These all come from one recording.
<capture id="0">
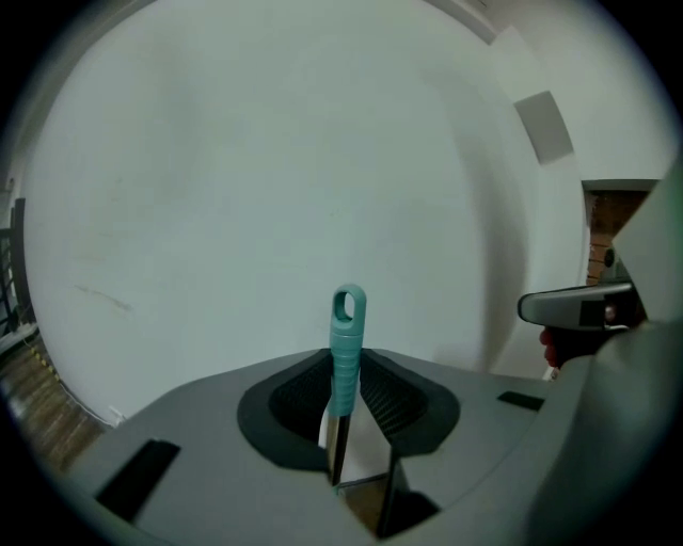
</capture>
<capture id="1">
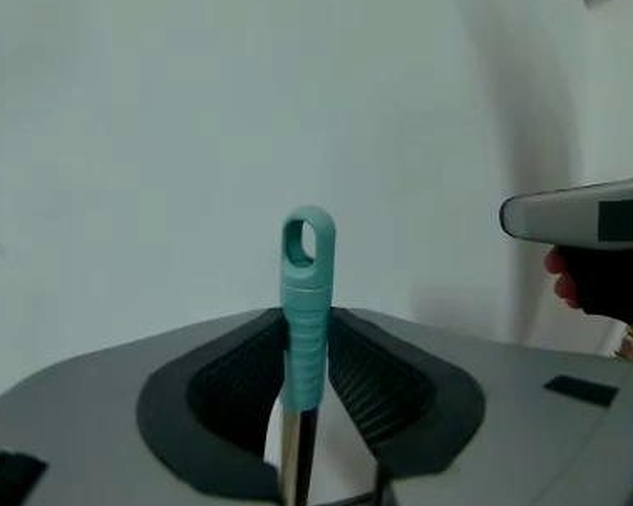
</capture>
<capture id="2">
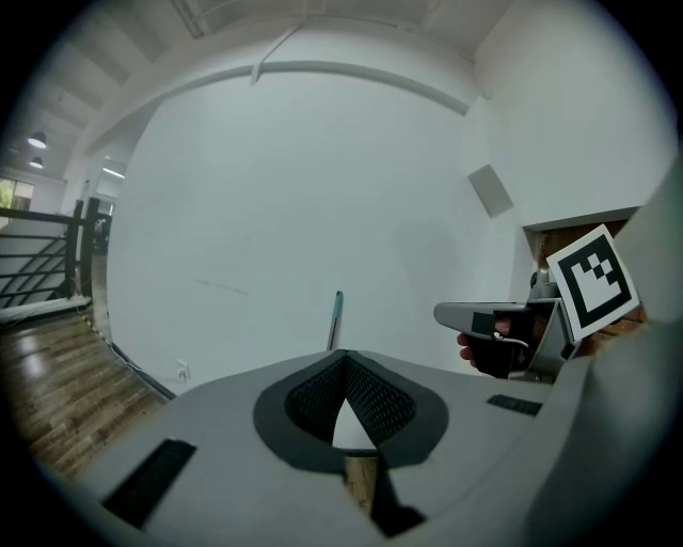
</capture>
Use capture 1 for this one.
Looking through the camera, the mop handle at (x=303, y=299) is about 10.8 cm away.
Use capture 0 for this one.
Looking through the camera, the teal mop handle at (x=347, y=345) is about 10.1 cm away.
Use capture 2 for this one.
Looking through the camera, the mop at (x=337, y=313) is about 56.8 cm away.
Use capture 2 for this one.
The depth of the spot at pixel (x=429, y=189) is 57.5 cm.
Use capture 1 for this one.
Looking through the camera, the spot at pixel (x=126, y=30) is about 13.1 cm away.
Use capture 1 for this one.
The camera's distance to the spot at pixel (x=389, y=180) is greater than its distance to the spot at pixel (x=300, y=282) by 15.1 cm.
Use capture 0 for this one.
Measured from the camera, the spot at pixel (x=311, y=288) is 19.3 cm away.
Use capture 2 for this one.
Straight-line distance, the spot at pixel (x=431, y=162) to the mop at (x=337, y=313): 74.8 cm.
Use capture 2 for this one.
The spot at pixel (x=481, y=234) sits 60.1 cm from the camera.
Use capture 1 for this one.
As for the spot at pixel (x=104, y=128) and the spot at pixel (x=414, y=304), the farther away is the spot at pixel (x=414, y=304).
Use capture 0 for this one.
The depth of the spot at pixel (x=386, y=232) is 20.1 cm.
